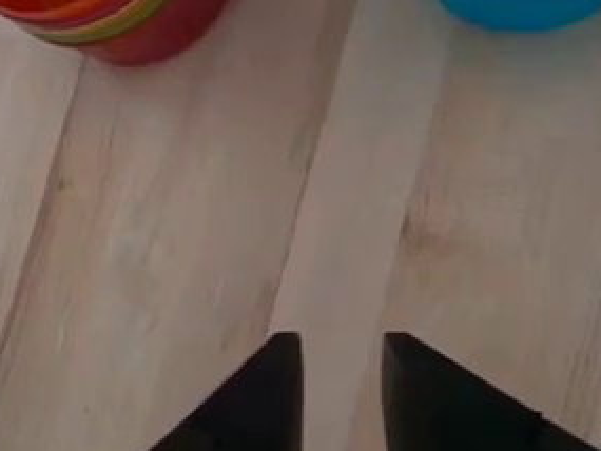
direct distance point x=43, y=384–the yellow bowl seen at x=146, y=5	18.6 cm
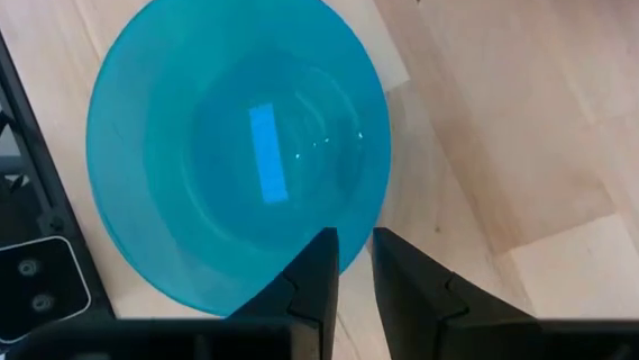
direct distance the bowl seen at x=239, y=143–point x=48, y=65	13.9 cm
